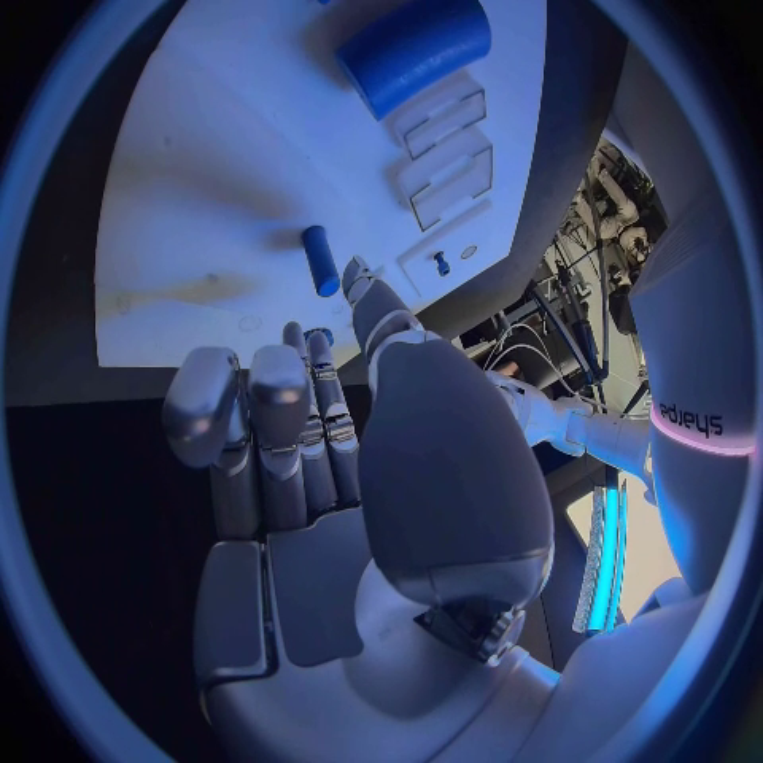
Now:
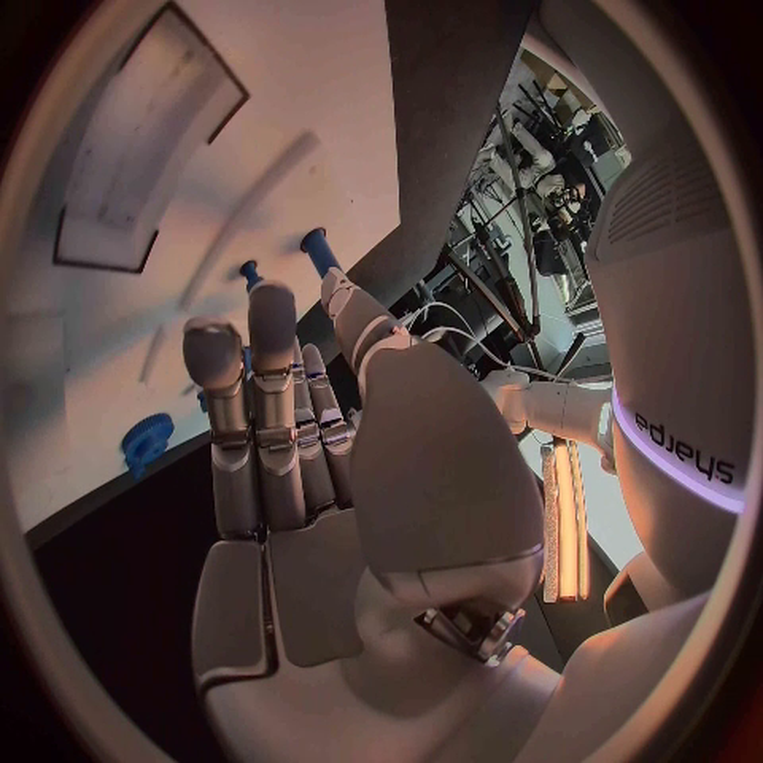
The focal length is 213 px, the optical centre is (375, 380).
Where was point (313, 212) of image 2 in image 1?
[473, 236]
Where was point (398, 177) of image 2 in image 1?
[515, 225]
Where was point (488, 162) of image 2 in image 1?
[575, 206]
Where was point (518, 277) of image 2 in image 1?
[594, 324]
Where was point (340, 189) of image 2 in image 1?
[488, 227]
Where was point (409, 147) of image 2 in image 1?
[525, 208]
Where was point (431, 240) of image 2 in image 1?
[523, 273]
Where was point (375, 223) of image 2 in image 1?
[496, 251]
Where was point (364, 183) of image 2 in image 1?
[499, 226]
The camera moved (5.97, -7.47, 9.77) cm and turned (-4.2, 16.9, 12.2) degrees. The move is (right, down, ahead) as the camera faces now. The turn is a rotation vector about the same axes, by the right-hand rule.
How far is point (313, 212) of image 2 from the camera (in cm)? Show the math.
In image 1: (473, 236)
Lens distortion: too large to triangulate
Depth ≈ 12.4 cm
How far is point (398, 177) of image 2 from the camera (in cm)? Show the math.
In image 1: (515, 225)
Lens distortion: too large to triangulate
Depth ≈ 15.7 cm
